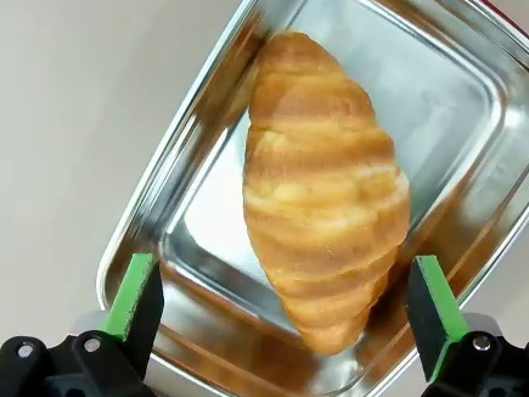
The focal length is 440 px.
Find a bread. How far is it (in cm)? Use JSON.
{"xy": [325, 185], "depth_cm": 15.8}
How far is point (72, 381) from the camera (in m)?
0.082
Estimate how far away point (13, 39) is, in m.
0.200
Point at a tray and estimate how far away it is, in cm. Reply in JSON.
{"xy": [473, 104], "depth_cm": 18.6}
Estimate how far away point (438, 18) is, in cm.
16.5
